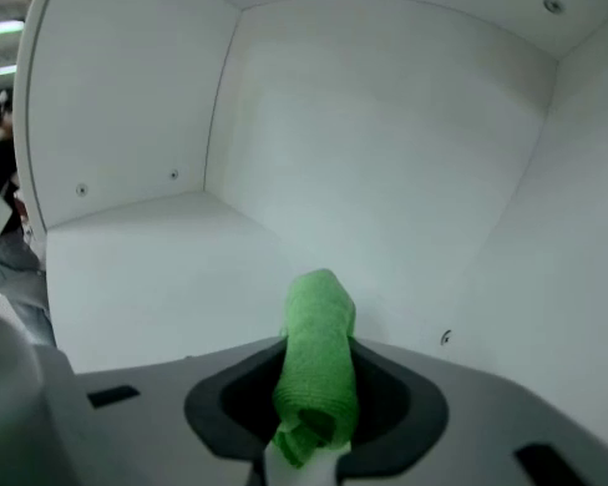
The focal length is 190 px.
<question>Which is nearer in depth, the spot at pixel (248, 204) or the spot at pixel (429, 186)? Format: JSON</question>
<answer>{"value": "spot at pixel (429, 186)"}</answer>
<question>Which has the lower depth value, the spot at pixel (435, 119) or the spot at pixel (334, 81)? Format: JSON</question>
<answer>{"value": "spot at pixel (435, 119)"}</answer>
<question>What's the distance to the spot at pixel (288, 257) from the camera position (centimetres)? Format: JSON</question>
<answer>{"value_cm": 22.7}</answer>
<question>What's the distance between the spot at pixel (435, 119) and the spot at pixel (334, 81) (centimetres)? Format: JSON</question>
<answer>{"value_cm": 10.6}</answer>
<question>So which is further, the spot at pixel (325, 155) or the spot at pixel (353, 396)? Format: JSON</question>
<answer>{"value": "spot at pixel (325, 155)"}</answer>
